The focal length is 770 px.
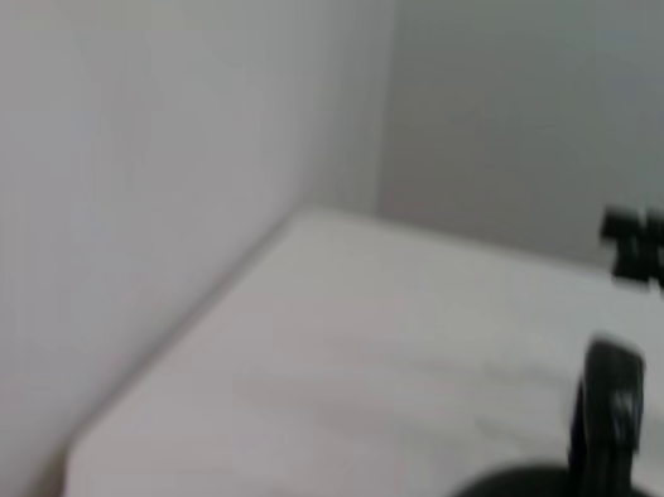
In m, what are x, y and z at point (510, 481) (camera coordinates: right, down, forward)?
(0.067, 0.088, 0.293)

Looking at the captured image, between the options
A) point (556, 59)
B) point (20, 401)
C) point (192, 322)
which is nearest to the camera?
point (20, 401)

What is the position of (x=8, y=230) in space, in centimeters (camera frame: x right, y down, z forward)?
(-15.1, -0.9, 35.7)

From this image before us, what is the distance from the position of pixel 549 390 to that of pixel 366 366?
0.400ft

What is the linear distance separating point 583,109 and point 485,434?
1.532 feet

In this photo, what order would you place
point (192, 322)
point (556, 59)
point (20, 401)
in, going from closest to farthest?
point (20, 401) < point (192, 322) < point (556, 59)

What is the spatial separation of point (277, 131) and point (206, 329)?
0.190 meters

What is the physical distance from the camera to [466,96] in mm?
866

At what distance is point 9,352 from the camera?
1.233 feet

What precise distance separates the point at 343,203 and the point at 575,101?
0.265 m

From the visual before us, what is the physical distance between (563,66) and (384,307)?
1.238 ft

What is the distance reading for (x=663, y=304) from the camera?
63.6 centimetres

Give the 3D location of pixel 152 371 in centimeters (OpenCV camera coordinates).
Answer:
(-11.7, 8.0, 49.8)

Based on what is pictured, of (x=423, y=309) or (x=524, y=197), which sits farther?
(x=524, y=197)

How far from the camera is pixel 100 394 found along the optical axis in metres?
0.462

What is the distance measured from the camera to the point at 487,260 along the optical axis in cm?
67.9

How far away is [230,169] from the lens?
57.1 centimetres

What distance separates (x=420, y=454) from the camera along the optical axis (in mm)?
451

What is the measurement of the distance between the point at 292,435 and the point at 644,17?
0.563 meters

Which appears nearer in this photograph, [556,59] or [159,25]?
[159,25]

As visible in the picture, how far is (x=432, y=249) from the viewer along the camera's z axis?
0.690 meters

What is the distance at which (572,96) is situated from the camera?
0.822 metres

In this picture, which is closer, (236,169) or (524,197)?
(236,169)
